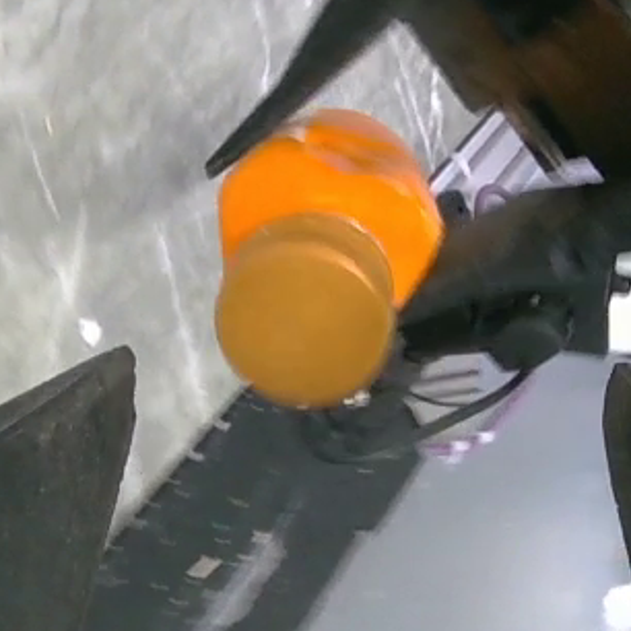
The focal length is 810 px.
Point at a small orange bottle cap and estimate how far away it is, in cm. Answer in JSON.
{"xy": [306, 310], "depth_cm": 17.4}
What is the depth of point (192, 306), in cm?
38.5
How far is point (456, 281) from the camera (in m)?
0.225
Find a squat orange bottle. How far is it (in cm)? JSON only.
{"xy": [328, 211], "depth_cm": 19.6}
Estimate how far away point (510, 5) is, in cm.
20.9
